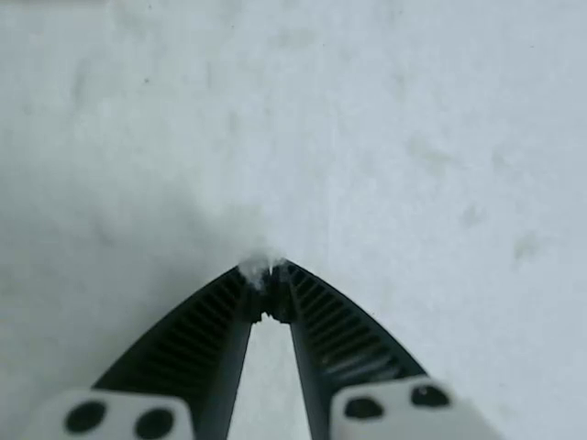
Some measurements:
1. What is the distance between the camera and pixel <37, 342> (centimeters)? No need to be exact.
Approximately 14 centimeters.
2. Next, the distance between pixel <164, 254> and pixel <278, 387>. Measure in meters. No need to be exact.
Close to 0.07 meters.
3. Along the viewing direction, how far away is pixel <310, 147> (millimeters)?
It's roughly 168 millimeters from the lens.
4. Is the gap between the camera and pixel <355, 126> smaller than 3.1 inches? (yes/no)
no
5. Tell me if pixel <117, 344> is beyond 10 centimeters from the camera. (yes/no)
yes
